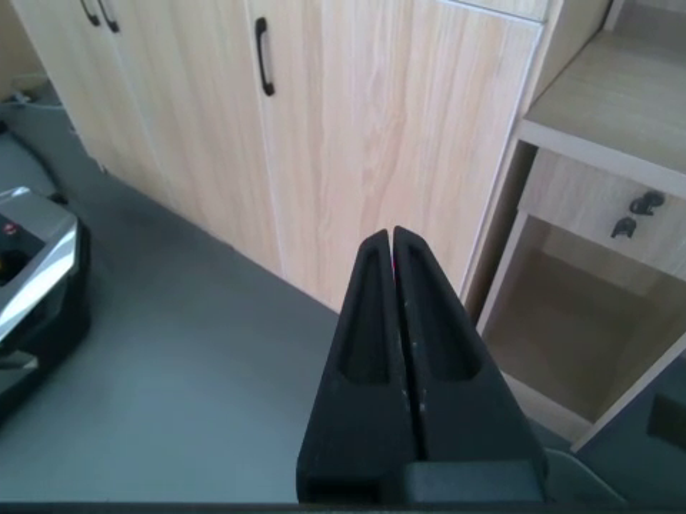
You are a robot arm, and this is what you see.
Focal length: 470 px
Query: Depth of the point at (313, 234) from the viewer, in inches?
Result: It's roughly 38.0 inches from the lens.
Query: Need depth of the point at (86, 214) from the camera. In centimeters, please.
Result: Close to 134.8 centimeters.
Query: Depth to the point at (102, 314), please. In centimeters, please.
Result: It's 114.8 centimeters away.
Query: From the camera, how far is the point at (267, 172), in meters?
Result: I'd say 0.928 meters.
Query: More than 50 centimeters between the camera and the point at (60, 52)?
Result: yes
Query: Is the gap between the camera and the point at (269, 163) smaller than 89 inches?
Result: yes
